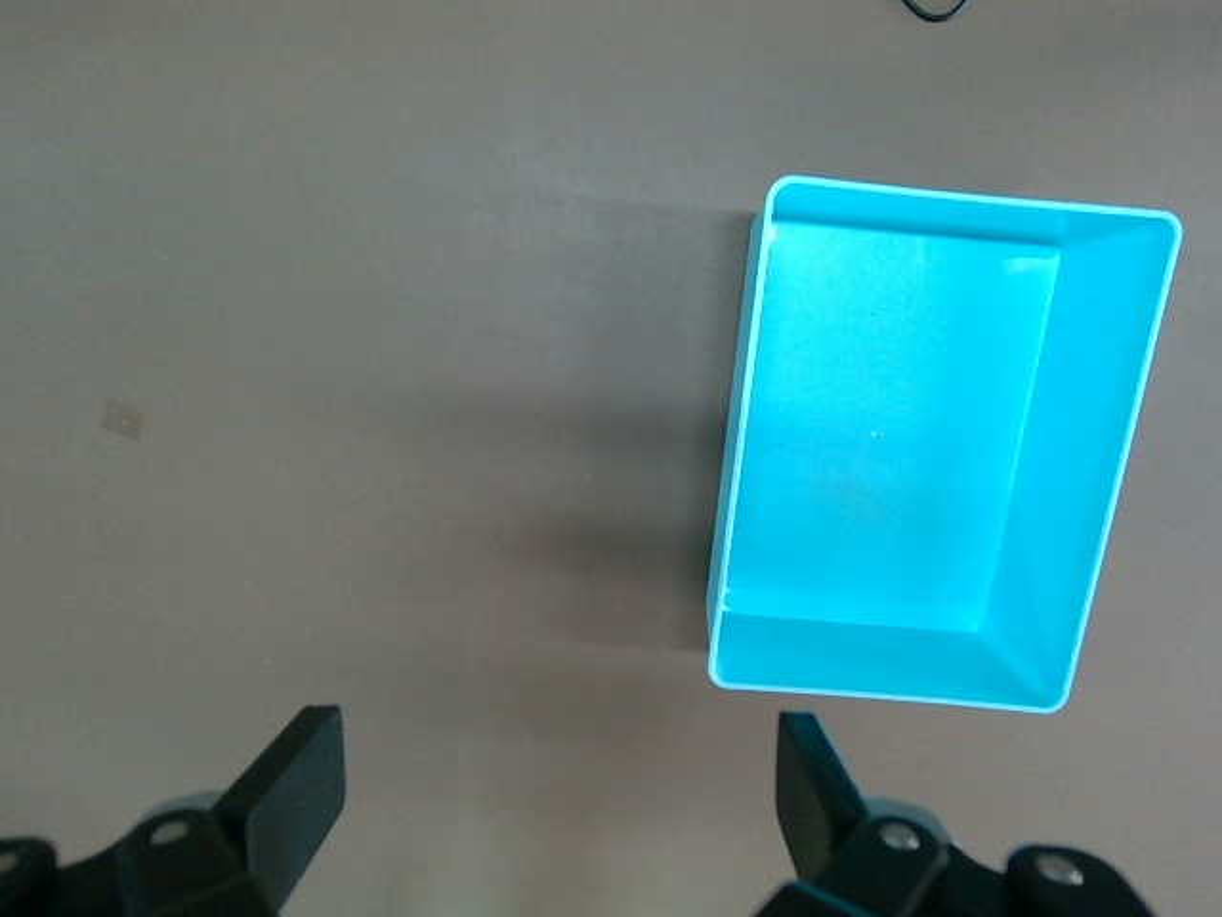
depth to the blue box at x=936, y=440: 549 mm
the blue box at x=936, y=440 real width: 245 mm
